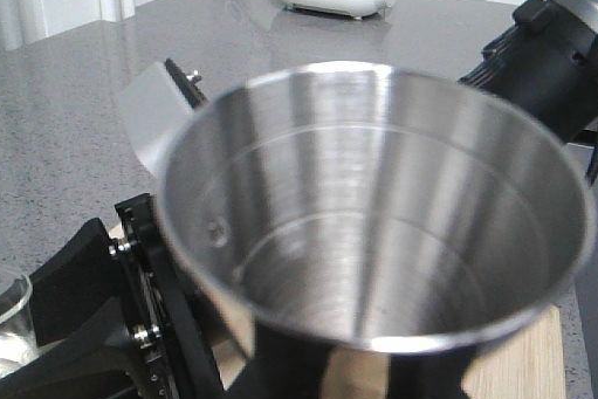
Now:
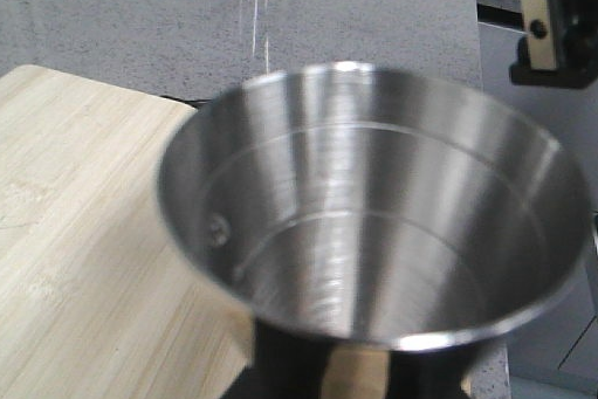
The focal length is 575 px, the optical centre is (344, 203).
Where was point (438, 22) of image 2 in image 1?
hidden
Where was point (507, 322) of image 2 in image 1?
on the gripper
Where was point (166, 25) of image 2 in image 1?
hidden
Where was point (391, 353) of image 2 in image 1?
on the gripper
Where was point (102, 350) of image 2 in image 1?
out of view
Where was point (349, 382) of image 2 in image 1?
on the gripper
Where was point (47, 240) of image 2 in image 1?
hidden
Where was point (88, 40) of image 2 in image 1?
hidden
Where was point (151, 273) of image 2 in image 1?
out of view
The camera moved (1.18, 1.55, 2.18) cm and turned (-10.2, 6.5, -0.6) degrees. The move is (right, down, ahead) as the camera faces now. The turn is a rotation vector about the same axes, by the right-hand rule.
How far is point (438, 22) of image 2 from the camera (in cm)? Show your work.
In image 1: hidden, so can't triangulate
Depth by eye: about 58.6 cm
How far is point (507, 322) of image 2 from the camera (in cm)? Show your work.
In image 1: it moves with the camera, so can't triangulate
Depth by eye: about 7.1 cm
